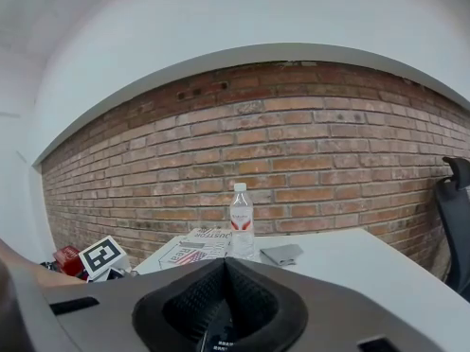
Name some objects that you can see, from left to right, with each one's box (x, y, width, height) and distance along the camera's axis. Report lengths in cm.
1. clear plastic bottle: [230, 183, 24, 76], 37.4 cm
2. gray folded cloth: [261, 244, 42, 22], 36.8 cm

